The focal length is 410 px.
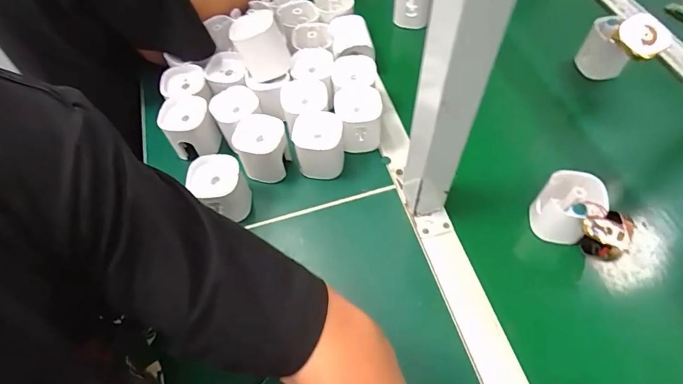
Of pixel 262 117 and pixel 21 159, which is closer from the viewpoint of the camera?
pixel 21 159

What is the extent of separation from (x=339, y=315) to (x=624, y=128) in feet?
1.756

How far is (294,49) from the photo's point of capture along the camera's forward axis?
546 millimetres

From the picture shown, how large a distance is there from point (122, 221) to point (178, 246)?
1.13 inches

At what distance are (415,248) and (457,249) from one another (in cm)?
4.6

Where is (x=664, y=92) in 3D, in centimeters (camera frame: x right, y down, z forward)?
(45.4, -13.9, 57.6)

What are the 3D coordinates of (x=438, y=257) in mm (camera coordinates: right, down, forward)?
(107, 73, 453)

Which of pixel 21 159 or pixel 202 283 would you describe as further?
pixel 202 283

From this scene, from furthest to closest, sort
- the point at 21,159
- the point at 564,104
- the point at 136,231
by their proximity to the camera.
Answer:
1. the point at 564,104
2. the point at 136,231
3. the point at 21,159

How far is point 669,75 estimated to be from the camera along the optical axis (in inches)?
22.78

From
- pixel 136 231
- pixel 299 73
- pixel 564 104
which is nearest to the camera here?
pixel 136 231

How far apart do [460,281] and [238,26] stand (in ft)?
1.291

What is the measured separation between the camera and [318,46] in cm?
55.8

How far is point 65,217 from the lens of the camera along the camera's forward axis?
0.187 meters

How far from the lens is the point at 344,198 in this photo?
19.49 inches

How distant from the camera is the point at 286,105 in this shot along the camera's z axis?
1.641 feet

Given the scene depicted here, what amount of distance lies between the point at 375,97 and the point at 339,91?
0.150 feet

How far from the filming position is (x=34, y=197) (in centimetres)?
18.0

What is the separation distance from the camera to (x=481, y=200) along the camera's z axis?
1.640ft

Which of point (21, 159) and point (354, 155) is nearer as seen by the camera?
point (21, 159)

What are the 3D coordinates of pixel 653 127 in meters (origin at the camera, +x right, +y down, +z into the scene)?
(0.433, -0.089, 0.568)

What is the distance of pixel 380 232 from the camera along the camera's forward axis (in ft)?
1.557

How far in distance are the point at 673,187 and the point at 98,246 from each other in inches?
26.18
